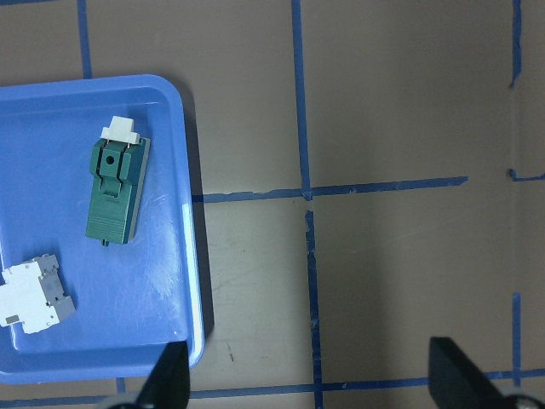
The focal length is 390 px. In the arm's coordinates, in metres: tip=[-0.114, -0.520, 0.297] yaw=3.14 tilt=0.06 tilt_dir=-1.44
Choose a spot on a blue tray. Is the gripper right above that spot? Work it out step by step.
Blue tray: pixel (133, 290)
Where the gripper would land: (289, 242)
Gap right in the image ≈ -0.186 m
Gap up in the image ≈ -0.053 m
Image right, in the arm's axes = (cos(yaw), sin(yaw)) = (cos(3.14), sin(3.14)) = (-1.000, 0.002)
Image up, in the arm's axes = (-sin(yaw), cos(yaw)) = (-0.002, -1.000)
Move = gap right × image right + gap up × image up = -0.186 × (-1.000, 0.002) + (-0.053) × (-0.002, -1.000) = (0.186, 0.053) m
Goal = tip + move = (-0.114, -0.520) + (0.186, 0.053) = (0.072, -0.467) m
Distance to move = √(0.186² + 0.053²) = 0.193 m
Lined up (within 0.02 m)? 0.193 ≥ 0.02, so no
